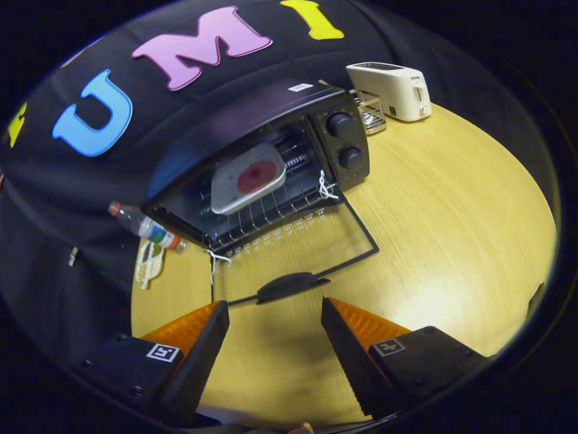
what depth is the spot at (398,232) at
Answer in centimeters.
26.4 cm
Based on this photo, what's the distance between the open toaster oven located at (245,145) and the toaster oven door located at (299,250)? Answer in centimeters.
19.5 cm
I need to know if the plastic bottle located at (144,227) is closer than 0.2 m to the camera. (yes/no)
no
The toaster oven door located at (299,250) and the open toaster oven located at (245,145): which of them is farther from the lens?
the toaster oven door
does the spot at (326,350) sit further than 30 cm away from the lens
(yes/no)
no
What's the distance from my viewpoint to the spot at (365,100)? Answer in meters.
0.421 m
